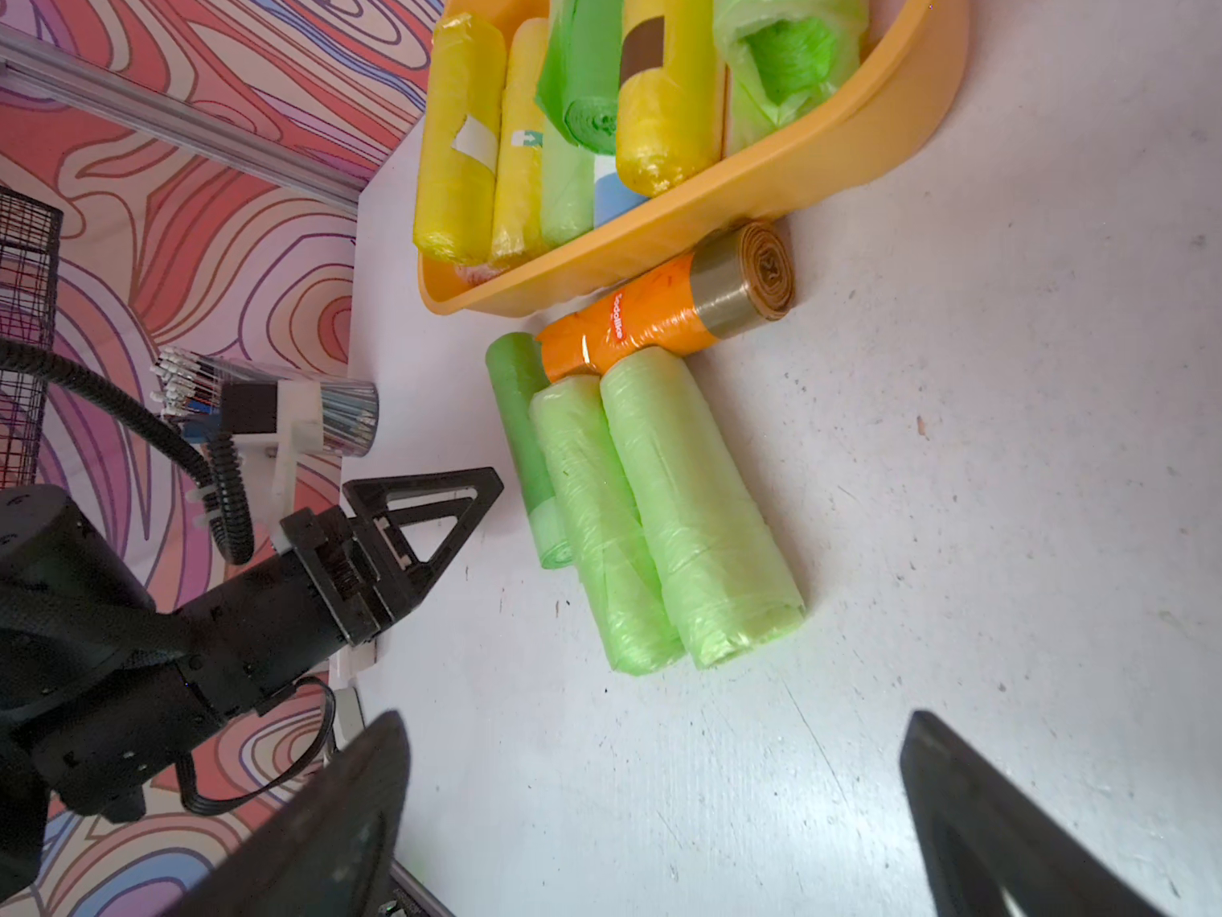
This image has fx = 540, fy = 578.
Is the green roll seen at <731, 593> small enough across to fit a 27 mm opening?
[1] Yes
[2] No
[2]
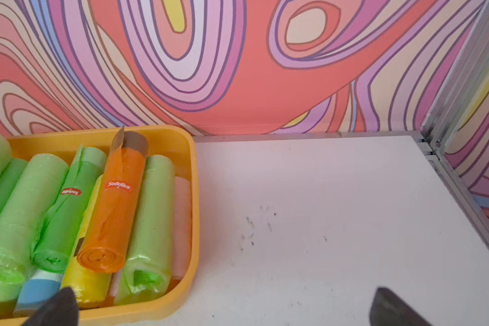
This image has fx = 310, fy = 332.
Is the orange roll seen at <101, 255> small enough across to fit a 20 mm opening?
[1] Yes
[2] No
[2]
